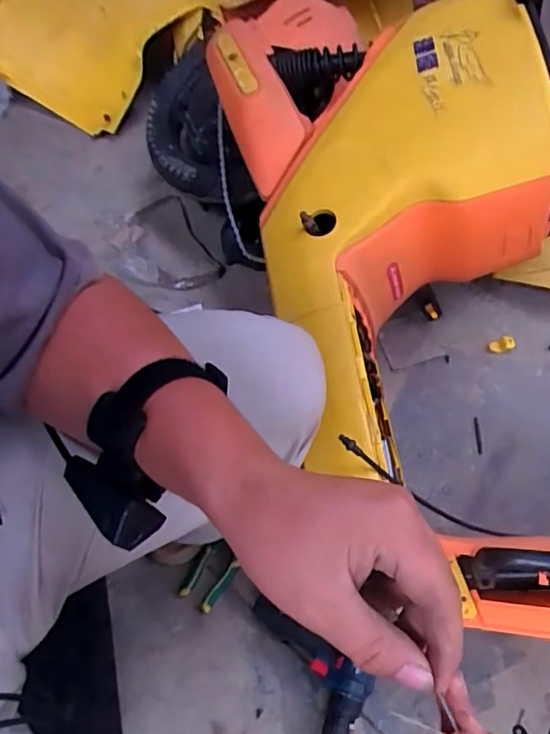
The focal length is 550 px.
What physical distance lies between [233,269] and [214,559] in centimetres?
54.0

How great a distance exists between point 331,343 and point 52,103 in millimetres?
956

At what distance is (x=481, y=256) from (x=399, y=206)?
0.18m

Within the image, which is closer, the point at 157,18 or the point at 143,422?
the point at 143,422

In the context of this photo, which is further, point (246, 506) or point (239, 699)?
point (239, 699)

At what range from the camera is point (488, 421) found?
916 mm

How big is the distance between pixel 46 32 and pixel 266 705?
4.412 feet

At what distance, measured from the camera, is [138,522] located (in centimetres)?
33.5

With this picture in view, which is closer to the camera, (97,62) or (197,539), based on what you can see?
(197,539)

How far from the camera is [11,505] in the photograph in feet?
1.41

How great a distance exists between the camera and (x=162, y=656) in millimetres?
790

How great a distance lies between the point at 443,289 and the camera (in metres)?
1.03

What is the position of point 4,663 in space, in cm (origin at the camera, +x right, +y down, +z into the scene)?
(-22.6, 25.2, 46.2)

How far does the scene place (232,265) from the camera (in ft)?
3.59

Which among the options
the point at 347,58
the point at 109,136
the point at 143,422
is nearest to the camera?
the point at 143,422

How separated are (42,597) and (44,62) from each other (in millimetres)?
1177

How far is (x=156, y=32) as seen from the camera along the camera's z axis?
121.2cm

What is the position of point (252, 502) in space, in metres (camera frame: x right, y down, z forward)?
(-0.010, 0.067, 0.265)

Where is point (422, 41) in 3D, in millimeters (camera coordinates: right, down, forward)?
(211, -443, 815)

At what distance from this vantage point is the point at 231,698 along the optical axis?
75.1 cm

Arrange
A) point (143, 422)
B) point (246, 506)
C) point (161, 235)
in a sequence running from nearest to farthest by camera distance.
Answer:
point (246, 506)
point (143, 422)
point (161, 235)

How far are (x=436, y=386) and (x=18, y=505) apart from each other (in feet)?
2.36

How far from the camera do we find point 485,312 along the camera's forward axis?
1.01 m
